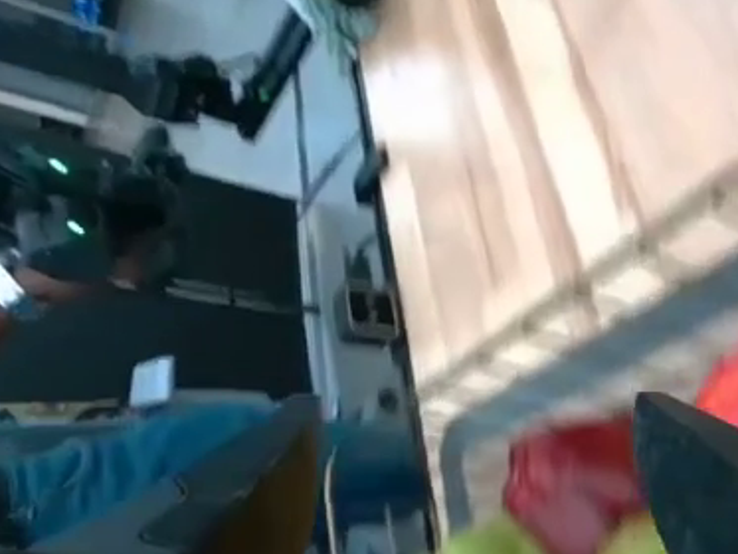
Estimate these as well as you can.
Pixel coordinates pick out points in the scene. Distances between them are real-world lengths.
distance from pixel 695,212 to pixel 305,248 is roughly 2480 mm
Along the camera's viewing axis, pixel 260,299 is 2509 mm out.
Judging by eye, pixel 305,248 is 2755 mm from the camera.
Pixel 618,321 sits 346 mm from the camera.
